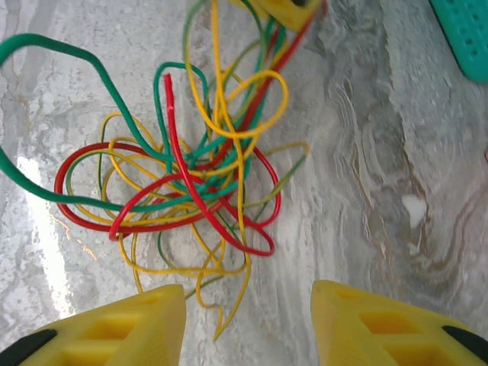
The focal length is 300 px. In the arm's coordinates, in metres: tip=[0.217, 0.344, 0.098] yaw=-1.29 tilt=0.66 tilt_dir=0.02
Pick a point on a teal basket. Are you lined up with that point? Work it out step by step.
Teal basket: pixel (463, 18)
Where the gripper would land if lowered vertically: (219, 272)
Gap right in the image ~ 0.166 m
Gap up in the image ~ 0.165 m
Image right, in the arm's axes = (cos(yaw), sin(yaw)) = (cos(-1.29), sin(-1.29)) = (0.277, -0.961)
Image up, in the arm's axes = (-sin(yaw), cos(yaw)) = (0.961, 0.277)
Move = gap right * image right + gap up * image up = 0.166 * (0.277, -0.961) + 0.165 * (0.961, 0.277) = (0.205, -0.114) m
Target = tip + move = (0.217, 0.344) + (0.205, -0.114) = (0.422, 0.230) m
Length of the move = sqrt(0.205**2 + (-0.114)**2) = 0.235 m
Lined up (within 0.02 m)? 0.235 >= 0.02, so no
